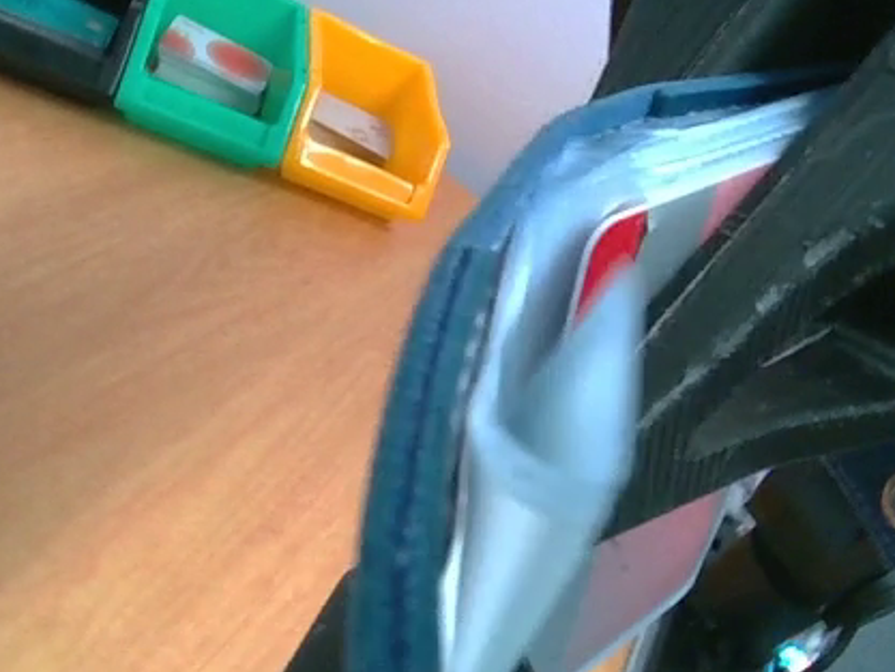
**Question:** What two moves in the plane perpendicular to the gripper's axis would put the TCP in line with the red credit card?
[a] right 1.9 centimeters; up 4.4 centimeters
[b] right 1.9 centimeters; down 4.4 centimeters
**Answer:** [a] right 1.9 centimeters; up 4.4 centimeters

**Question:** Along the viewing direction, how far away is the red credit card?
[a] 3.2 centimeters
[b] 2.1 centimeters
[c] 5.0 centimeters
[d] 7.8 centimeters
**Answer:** [d] 7.8 centimeters

